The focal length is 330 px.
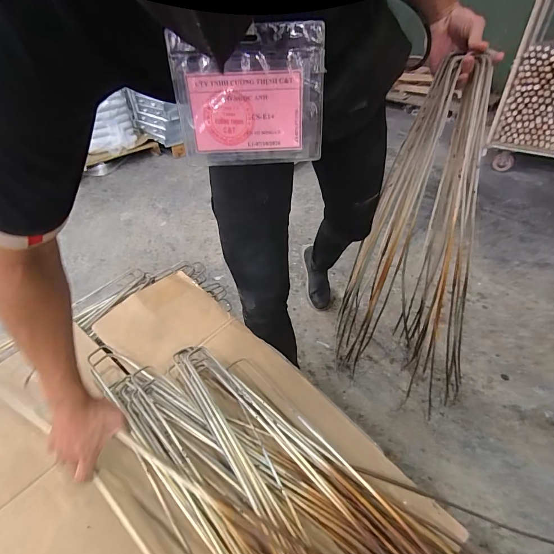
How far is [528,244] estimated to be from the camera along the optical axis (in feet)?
5.544

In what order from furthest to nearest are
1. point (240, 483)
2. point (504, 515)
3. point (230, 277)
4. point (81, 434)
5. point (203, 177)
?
1. point (203, 177)
2. point (230, 277)
3. point (504, 515)
4. point (240, 483)
5. point (81, 434)

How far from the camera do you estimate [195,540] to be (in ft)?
1.786

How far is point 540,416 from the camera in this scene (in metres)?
1.002

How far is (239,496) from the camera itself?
1.911 ft

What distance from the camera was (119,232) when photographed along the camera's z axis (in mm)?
1942

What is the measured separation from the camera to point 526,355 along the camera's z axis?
44.72 inches

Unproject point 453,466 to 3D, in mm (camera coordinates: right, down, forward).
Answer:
(480, 515, 892)

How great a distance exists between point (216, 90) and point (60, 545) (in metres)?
0.671

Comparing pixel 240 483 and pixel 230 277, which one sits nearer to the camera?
pixel 240 483

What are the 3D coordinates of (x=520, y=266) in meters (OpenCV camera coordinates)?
(1.154, -0.049, 1.556)

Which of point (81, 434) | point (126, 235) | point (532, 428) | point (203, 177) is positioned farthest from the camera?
point (203, 177)

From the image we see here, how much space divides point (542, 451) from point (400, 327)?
1.645ft

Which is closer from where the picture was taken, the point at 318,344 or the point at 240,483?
the point at 240,483

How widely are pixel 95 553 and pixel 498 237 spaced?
196.8 cm

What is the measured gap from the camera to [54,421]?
49.6 cm

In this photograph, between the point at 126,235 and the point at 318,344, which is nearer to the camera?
the point at 318,344

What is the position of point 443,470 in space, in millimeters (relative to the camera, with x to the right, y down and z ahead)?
(449, 520, 884)

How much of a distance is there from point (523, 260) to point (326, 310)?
1.031 metres

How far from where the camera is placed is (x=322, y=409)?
0.730 meters

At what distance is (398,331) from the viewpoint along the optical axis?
1.208 meters

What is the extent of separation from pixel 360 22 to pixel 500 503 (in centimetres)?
113.0

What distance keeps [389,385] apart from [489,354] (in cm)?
38.9
